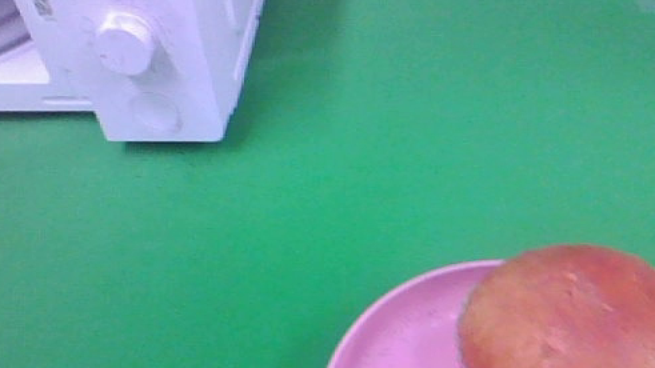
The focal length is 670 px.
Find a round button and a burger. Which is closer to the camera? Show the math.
Round button: at (126, 43), depth ≈ 42.5 cm
Burger: at (574, 330), depth ≈ 27.3 cm
Comparison: 27.3 < 42.5
Answer: burger
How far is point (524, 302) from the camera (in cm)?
28.8
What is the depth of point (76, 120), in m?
0.56
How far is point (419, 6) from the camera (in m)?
0.62
